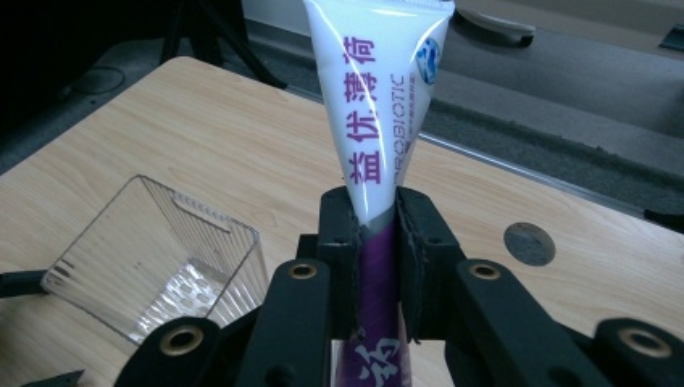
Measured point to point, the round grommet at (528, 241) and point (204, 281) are 12.6in apart.
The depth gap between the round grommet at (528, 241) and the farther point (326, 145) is 2.8in.
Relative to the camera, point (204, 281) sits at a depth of 12.7in.
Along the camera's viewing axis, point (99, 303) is 10.1in out.
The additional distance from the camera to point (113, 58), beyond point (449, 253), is 59.2in.
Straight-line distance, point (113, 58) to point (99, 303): 67.7in.
